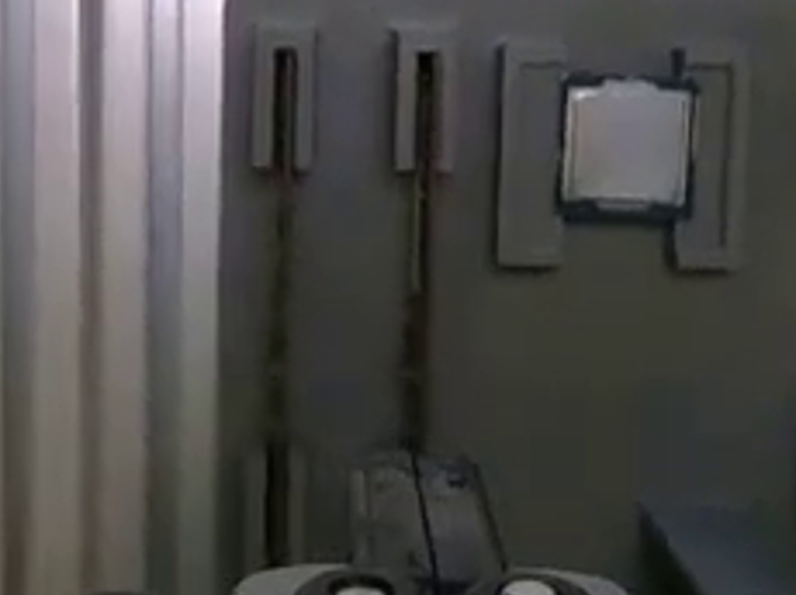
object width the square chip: 34 mm
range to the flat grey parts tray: 371 mm
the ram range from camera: 365 mm
